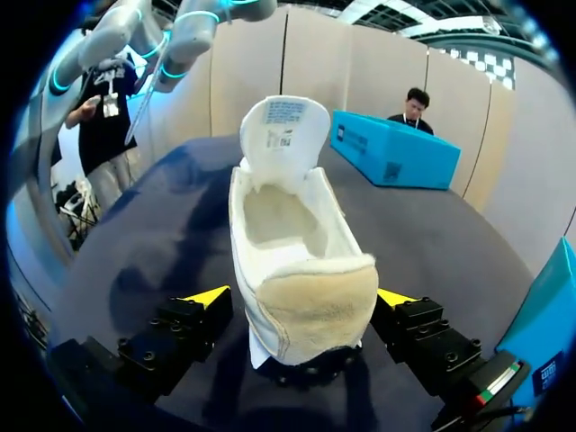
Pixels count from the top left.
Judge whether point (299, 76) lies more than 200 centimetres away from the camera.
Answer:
No.
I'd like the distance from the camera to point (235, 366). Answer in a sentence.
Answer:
The z-distance from the camera to point (235, 366) is 11.8 centimetres.
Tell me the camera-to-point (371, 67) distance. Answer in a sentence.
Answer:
The distance from the camera to point (371, 67) is 128.8 centimetres.
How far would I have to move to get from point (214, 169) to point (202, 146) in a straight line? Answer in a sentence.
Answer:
From point (214, 169) to point (202, 146) it is 31.3 centimetres.
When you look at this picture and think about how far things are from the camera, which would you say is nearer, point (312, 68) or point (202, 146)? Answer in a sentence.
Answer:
From the camera's viewpoint, the closer of point (312, 68) and point (202, 146) is point (202, 146).
